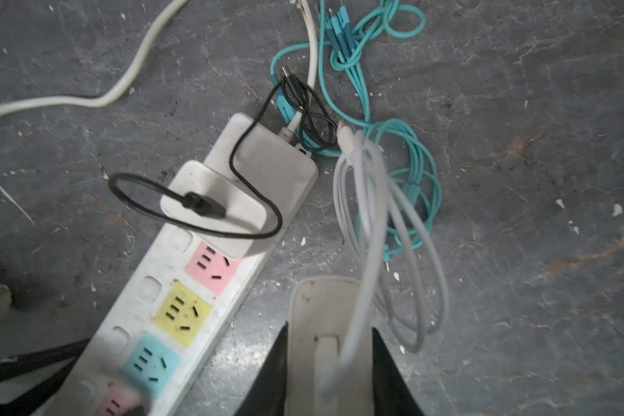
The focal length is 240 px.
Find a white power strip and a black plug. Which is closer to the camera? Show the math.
White power strip: at (145, 355), depth ≈ 18.1 cm
Black plug: at (200, 203), depth ≈ 12.5 cm
Comparison: 12.5 < 18.1
Answer: black plug
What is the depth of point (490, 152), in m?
0.21
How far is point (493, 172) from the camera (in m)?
0.21
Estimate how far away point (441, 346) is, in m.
0.20
